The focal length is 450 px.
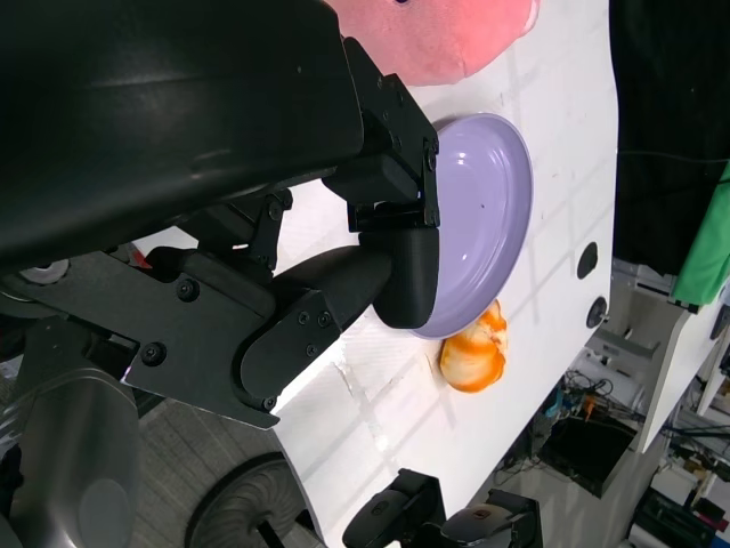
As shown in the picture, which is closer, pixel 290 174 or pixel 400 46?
pixel 290 174

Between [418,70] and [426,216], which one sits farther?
[418,70]

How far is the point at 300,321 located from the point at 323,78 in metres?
0.051

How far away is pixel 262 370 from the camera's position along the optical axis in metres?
0.095

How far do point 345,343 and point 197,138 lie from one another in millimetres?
315

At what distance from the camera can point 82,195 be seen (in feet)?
0.182

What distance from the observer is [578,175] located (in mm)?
553

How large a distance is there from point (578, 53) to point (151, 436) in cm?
116.2

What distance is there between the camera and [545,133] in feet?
1.550

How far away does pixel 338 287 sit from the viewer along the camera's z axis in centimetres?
11.5

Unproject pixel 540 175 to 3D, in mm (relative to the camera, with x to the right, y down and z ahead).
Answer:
(184, -108, 491)

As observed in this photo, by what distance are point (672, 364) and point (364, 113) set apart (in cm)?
130.2

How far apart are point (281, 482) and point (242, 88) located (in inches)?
60.53

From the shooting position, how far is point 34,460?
33.2cm

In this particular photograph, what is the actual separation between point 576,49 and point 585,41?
19 mm

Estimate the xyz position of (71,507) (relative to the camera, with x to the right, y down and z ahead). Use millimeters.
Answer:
(-208, 162, 310)

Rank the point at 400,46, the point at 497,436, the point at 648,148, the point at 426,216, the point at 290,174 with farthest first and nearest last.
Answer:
the point at 648,148 > the point at 497,436 > the point at 400,46 > the point at 426,216 > the point at 290,174

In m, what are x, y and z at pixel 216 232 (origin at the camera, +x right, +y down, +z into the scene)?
(-0.037, -0.010, 0.107)

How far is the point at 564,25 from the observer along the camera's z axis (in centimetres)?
43.2

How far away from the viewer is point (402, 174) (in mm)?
126

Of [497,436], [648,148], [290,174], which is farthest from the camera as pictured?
[648,148]

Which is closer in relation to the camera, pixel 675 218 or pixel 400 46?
pixel 400 46

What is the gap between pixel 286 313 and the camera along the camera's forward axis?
99 mm
